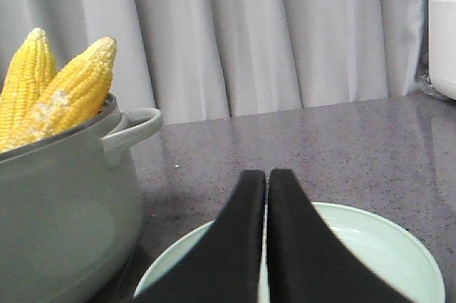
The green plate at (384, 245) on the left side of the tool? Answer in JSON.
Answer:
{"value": false}
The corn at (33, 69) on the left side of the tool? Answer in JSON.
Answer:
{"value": true}
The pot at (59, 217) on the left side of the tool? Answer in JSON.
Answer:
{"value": true}
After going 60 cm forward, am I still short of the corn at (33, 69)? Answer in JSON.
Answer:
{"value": false}
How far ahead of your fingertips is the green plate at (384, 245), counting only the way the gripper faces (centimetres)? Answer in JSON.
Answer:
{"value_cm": 16.6}
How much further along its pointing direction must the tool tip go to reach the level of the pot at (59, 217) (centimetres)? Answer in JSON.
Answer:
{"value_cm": 14.7}
